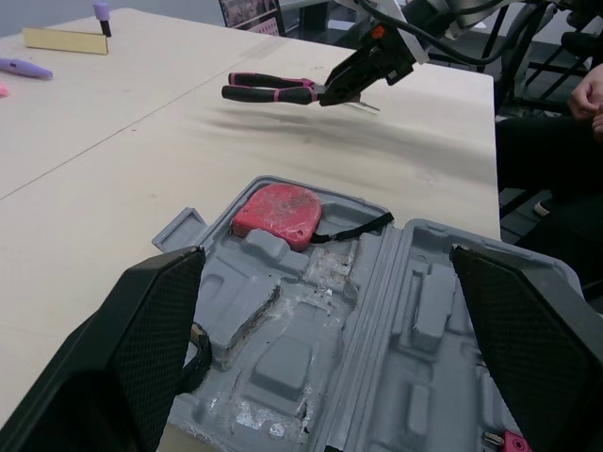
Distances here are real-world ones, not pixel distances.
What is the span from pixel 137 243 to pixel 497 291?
0.257m

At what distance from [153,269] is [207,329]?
148mm

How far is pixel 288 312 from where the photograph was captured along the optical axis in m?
0.229

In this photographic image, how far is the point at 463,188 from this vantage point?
1.192ft

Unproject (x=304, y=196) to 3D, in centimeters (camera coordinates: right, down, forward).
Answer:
(0.5, -2.3, 29.4)

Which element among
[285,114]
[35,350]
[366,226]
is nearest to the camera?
[35,350]

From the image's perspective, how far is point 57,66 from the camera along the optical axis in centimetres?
53.7

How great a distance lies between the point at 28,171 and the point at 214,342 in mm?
264

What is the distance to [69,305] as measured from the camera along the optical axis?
23.2 cm

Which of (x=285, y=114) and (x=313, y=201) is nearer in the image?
(x=313, y=201)

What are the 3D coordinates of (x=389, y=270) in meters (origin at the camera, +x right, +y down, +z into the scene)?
(0.061, 0.031, 0.248)

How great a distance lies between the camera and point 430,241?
279 mm

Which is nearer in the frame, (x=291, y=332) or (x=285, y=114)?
(x=291, y=332)

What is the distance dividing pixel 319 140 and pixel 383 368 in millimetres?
275

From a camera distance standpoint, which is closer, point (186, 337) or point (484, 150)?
point (186, 337)

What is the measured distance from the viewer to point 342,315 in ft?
0.751

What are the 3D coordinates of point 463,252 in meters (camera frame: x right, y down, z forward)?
(0.042, 0.007, 0.095)

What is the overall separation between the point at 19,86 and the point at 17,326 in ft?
1.304

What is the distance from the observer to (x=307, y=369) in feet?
0.659

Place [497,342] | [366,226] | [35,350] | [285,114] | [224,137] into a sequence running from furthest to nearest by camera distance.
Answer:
1. [285,114]
2. [224,137]
3. [366,226]
4. [35,350]
5. [497,342]

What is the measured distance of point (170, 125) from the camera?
417 millimetres

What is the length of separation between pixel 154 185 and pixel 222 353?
0.625 feet

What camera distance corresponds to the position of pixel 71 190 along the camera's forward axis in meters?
0.319
